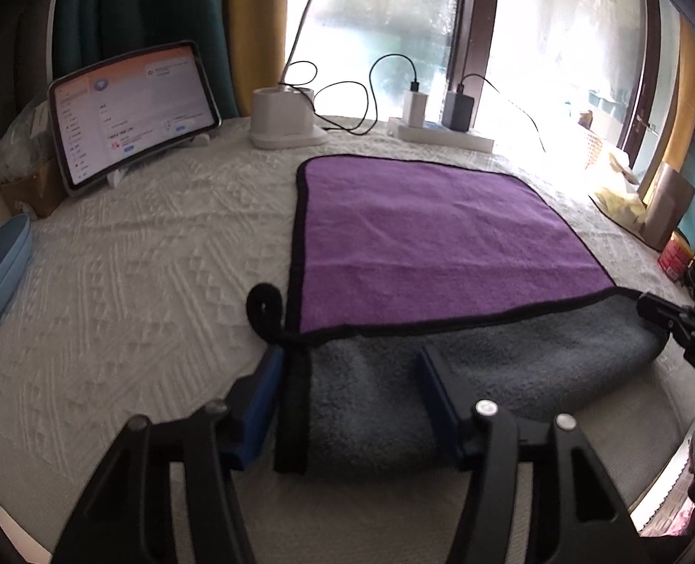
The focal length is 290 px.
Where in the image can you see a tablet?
[129, 117]

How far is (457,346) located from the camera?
0.130m

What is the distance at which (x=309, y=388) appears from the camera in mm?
103

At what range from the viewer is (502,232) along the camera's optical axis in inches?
8.57

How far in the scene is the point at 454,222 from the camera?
21.8 centimetres

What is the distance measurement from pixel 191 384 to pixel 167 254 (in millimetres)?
104

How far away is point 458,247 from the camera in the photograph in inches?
7.64

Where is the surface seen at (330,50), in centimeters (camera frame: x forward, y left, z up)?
(44.7, 3.6, 48.7)

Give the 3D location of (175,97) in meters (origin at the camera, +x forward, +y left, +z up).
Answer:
(0.284, 0.245, 0.262)

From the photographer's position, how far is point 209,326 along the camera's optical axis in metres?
0.134

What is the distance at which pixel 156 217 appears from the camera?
20.0 centimetres

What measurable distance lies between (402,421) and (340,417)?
0.076 ft

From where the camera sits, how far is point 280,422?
9.3cm

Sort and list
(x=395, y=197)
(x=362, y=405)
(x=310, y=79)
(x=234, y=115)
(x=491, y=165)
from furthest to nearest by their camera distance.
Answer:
(x=310, y=79) → (x=234, y=115) → (x=491, y=165) → (x=395, y=197) → (x=362, y=405)

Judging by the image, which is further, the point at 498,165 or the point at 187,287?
the point at 498,165

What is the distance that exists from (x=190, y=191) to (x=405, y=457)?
269mm

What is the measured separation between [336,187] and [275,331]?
6.22 inches

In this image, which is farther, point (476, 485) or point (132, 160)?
point (132, 160)
